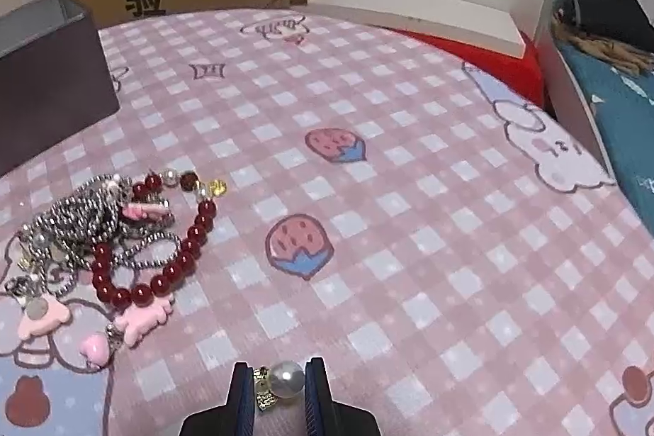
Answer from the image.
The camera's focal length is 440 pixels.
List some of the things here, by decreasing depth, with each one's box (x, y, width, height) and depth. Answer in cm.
1. pink charm: [123, 203, 46, 17], 17.4 cm
2. silver bead necklace: [4, 174, 177, 133], 17.4 cm
3. pink charm: [16, 294, 56, 48], 15.7 cm
4. pink charm: [113, 297, 60, 51], 15.1 cm
5. pink charm: [79, 332, 32, 37], 14.4 cm

